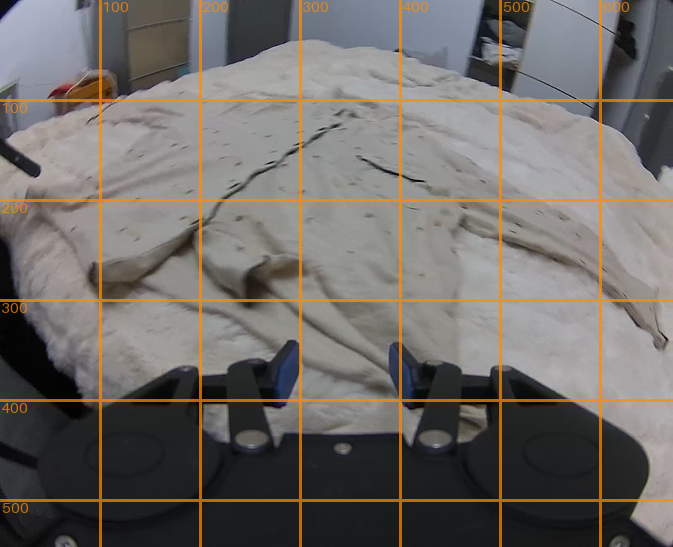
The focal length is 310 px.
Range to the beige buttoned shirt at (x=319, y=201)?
372 mm
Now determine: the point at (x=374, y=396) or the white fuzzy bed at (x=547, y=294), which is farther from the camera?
the white fuzzy bed at (x=547, y=294)
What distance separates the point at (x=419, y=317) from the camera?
254 mm
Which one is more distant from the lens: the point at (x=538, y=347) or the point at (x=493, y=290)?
the point at (x=493, y=290)
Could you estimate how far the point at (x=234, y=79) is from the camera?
759 mm
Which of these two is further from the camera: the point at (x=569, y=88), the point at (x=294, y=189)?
the point at (x=569, y=88)
